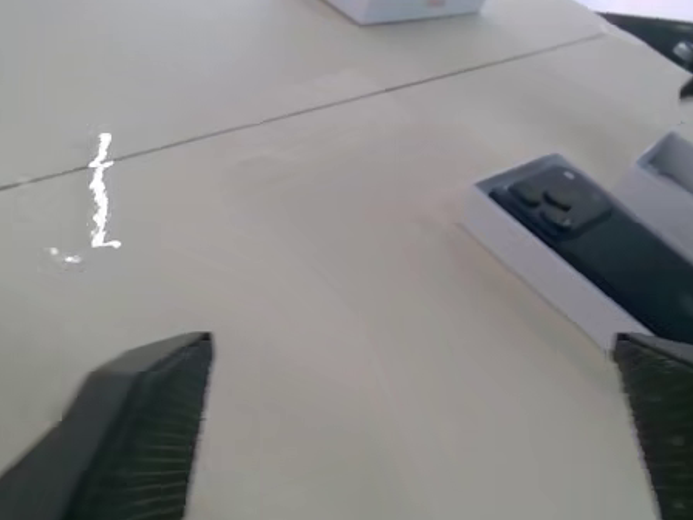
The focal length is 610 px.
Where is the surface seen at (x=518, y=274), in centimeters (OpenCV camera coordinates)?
(8.1, 0.7, 28.5)

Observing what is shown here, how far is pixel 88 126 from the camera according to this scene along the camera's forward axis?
0.862ft

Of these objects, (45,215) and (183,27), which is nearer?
(45,215)

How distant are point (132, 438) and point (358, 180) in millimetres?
238

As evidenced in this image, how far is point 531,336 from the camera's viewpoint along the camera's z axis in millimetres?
256

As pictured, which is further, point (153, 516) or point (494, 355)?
point (494, 355)

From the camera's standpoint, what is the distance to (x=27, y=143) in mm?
242

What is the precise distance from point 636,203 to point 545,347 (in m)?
0.169

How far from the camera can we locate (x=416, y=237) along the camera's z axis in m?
0.279

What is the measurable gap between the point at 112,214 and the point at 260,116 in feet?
0.351

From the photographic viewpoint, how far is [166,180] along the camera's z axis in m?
0.253

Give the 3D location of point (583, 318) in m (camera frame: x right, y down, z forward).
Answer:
(0.105, 0.026, 0.267)

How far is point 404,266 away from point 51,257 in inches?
5.33

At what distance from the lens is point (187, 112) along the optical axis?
293 mm

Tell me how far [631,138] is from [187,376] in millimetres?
453

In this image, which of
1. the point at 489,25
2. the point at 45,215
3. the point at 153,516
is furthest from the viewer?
the point at 489,25

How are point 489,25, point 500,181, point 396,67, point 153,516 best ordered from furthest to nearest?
point 489,25, point 396,67, point 500,181, point 153,516

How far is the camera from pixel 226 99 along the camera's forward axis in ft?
1.022

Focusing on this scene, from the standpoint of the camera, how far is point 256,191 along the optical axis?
26.6 centimetres

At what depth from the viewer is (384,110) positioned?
1.178 feet

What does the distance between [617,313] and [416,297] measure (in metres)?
0.087

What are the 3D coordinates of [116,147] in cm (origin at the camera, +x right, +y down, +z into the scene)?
(-9.5, -4.6, 25.8)
